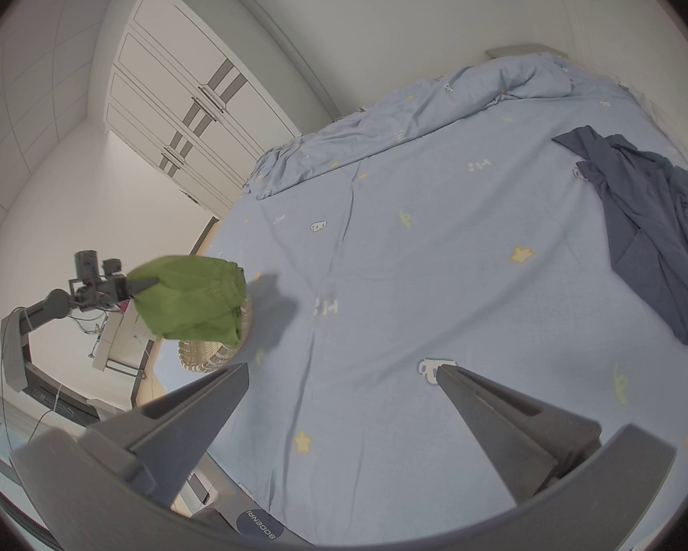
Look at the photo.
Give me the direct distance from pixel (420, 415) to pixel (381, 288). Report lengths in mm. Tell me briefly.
The segment joining pixel (420, 415) and pixel (381, 288) has a length of 201 millimetres.
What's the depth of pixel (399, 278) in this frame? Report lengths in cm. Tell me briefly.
From where the picture was taken, pixel (399, 278) is about 33.9 centimetres away.
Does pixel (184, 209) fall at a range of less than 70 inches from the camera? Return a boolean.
False
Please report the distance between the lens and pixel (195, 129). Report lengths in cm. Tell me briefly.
Looking through the camera, pixel (195, 129) is about 109.7 centimetres away.
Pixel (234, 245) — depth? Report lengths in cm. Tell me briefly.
Pixel (234, 245) is at a depth of 80.8 centimetres.
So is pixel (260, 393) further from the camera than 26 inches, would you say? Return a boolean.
False
